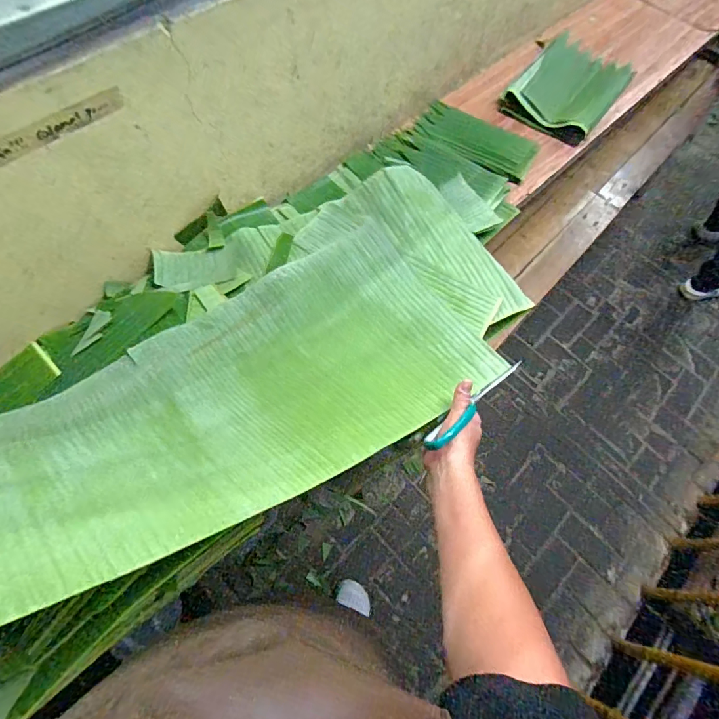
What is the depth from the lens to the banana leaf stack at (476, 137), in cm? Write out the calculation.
Opposite edges: (424, 113), (530, 166)
Actual size across the line of sight ~ 25.0 cm
Apparent size = sqrt((530 - 424)**2 + (166 - 113)**2) = 119 px
Focal length ~ 420 px
Depth = focal length * actual size / apparent size = 420 * 25.0 / 119 = 88.2 cm
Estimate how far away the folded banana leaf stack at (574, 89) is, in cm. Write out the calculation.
Opposite edges: (498, 105), (634, 74)
Actual size across the line of sight ~ 31.8 cm
Apparent size = sqrt((634 - 498)**2 + (105 - 74)**2) = 139 px
Depth = focal length * actual size / apparent size = 420 * 31.8 / 139 = 96.1 cm
